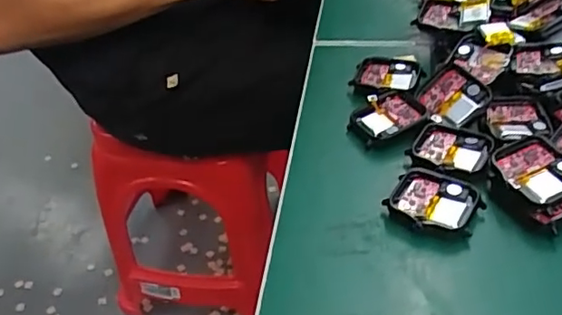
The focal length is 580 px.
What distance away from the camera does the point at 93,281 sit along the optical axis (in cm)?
120.3

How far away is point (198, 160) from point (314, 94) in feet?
1.432

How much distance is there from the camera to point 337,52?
0.454 meters

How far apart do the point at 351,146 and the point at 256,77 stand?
1.287ft

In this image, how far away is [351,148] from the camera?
369 mm

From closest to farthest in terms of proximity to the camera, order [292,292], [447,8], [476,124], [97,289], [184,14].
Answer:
[292,292], [476,124], [447,8], [184,14], [97,289]

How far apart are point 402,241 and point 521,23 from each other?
0.207 meters

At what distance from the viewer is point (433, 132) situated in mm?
357

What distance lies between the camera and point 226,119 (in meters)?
0.782

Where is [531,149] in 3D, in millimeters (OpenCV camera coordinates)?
(139, -4, 322)

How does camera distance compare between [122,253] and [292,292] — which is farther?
[122,253]

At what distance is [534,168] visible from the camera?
0.315 metres

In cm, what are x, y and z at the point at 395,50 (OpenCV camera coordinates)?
(8.9, -8.3, 44.9)

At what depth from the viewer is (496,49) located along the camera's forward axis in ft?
1.273

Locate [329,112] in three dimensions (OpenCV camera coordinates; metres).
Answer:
(0.033, -0.031, 0.397)

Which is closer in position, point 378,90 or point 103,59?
point 378,90

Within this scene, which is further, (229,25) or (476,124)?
(229,25)

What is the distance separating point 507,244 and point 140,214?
1.097m

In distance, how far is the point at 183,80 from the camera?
2.397 ft

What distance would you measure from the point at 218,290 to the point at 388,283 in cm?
75.4

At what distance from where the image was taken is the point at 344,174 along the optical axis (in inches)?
13.92

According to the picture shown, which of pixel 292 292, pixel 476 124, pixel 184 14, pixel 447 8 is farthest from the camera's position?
pixel 184 14

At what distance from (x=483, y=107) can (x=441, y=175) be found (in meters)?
0.065
